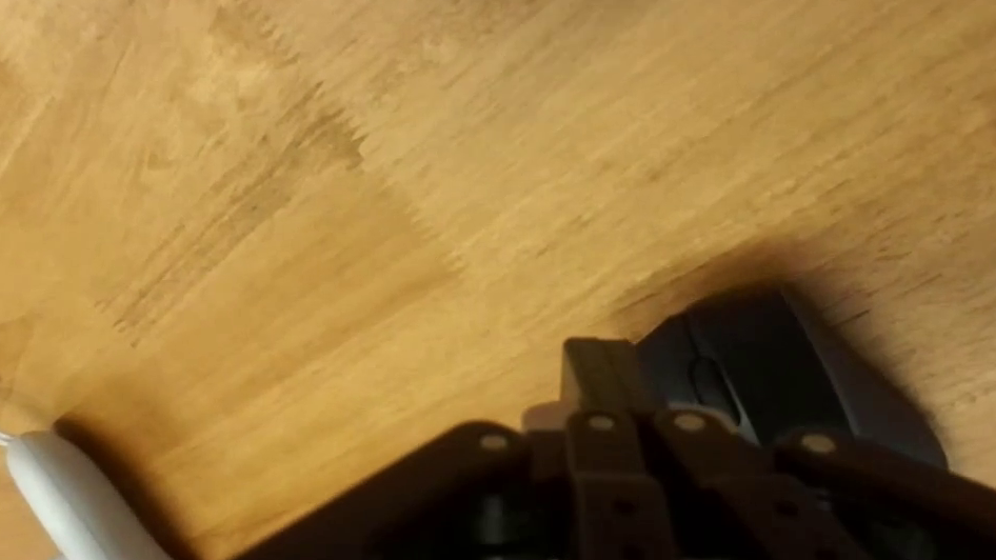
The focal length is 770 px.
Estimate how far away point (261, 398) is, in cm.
28.7
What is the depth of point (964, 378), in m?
0.20
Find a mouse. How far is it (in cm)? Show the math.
Pixel: (774, 368)
Opposite edges: (667, 321), (936, 435)
Apparent span = sqrt((936 - 667)^2 + (435 - 321)^2) = 292 px
True span: about 8.0 cm
Depth = focal length * true span / apparent span = 770 * 8.0 / 292 = 21.1 cm
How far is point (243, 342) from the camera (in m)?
0.28
